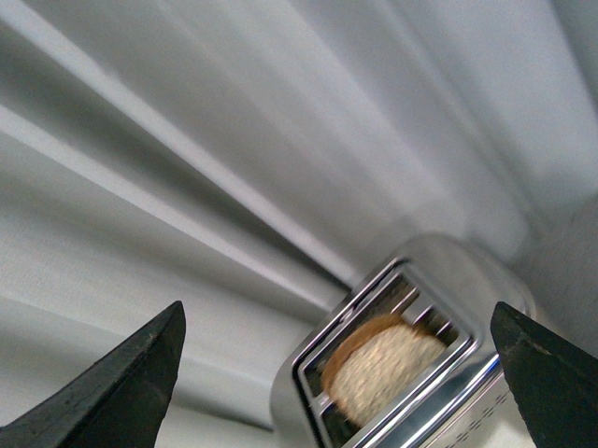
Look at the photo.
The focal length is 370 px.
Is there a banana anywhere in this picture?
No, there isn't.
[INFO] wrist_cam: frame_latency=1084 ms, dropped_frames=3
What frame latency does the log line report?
The log line reports a frame latency of 1084 ms.
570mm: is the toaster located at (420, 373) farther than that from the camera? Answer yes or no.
No.
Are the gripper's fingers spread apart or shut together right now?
Open, spread apart.
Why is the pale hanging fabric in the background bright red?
The fabric isn't red; it is a pale whitish grey.
